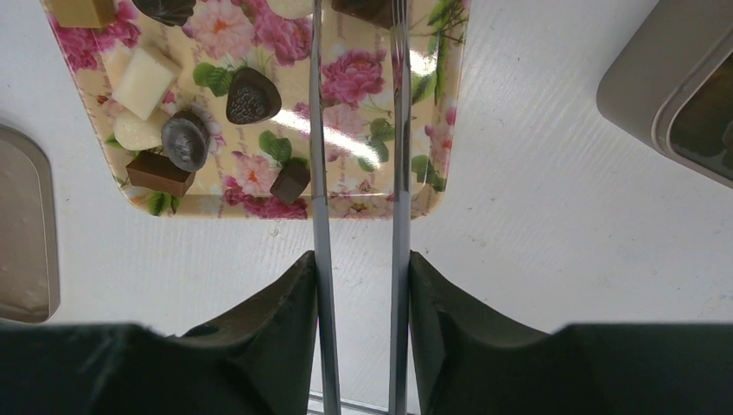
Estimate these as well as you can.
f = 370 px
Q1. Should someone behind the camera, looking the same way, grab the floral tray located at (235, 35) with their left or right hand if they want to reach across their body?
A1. right

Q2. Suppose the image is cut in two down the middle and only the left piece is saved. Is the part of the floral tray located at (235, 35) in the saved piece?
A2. yes

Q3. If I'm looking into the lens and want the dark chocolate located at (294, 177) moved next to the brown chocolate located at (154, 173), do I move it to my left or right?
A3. right

